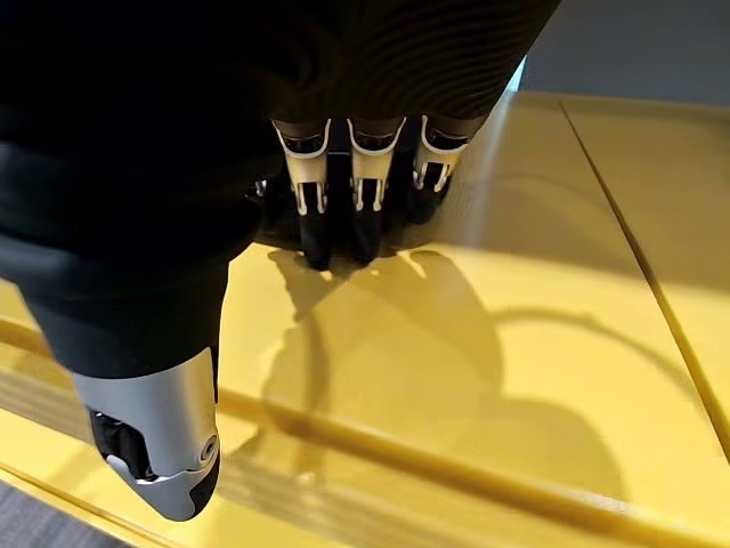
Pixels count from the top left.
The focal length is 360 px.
point 362,290 z distance from camera - 0.158 m
point 329,311/point 512,47 closer to camera - point 512,47
point 164,354 distance from viewpoint - 0.066 m
point 90,339 camera depth - 0.060 m
point 390,91 depth value - 0.076 m
Distance (point 90,339, point 329,311) - 0.096 m
point 177,292 distance to camera - 0.061 m
Euclidean distance point 177,292 to point 512,47 - 0.080 m
